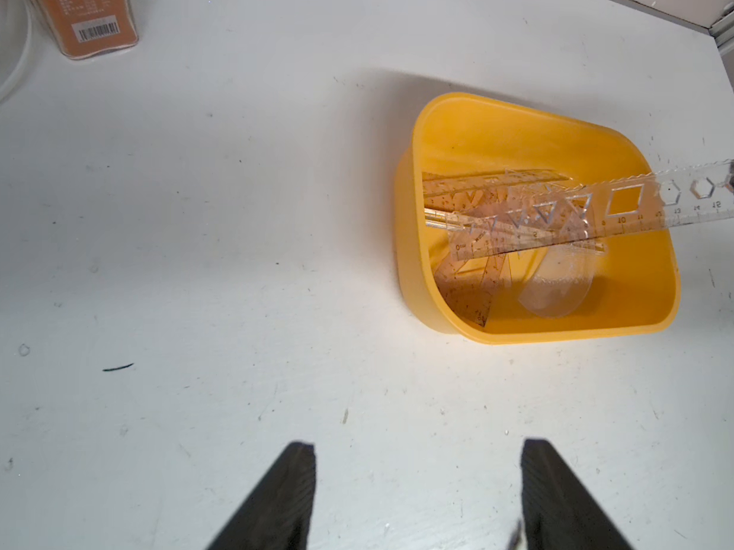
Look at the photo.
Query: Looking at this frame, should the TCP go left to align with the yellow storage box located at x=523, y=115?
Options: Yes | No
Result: No
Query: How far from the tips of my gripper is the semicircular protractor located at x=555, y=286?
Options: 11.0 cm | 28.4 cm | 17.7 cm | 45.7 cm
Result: 28.4 cm
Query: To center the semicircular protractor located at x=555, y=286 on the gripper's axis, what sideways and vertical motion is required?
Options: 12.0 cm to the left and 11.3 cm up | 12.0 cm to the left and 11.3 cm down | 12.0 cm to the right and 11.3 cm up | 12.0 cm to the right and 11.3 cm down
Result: 12.0 cm to the right and 11.3 cm down
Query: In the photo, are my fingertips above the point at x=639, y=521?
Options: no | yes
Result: yes
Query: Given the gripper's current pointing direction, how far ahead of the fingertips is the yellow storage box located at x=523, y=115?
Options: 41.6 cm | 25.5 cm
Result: 25.5 cm
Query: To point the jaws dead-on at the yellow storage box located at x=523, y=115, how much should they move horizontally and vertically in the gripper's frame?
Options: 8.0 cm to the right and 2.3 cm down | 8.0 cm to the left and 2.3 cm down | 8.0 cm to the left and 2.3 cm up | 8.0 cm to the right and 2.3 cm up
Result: 8.0 cm to the right and 2.3 cm up
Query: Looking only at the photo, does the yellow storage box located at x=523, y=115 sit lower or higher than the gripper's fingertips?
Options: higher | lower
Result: higher
